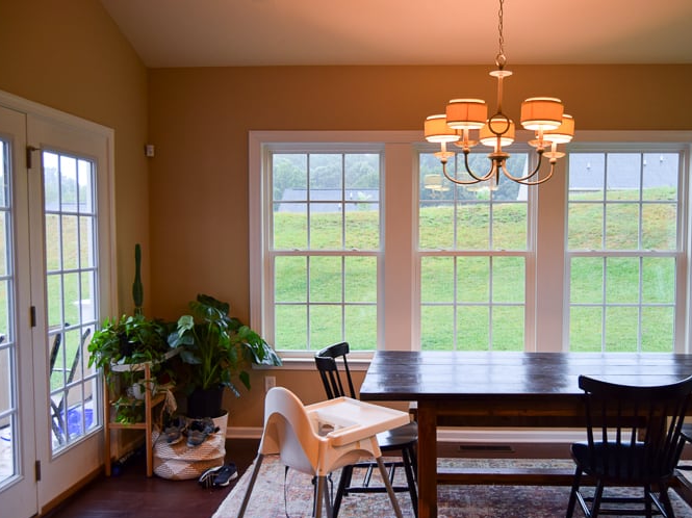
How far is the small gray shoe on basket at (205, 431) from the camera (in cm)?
359.0
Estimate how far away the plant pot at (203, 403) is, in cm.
376.8
